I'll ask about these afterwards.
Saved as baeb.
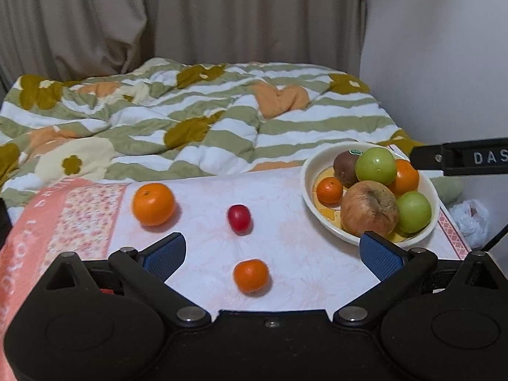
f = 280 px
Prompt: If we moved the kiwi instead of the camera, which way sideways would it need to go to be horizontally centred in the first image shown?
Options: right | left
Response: left

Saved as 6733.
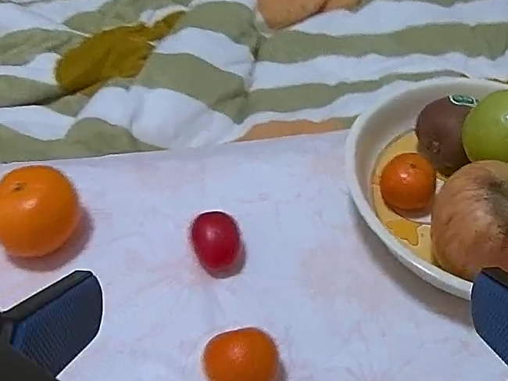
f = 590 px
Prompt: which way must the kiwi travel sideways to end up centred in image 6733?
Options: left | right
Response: left

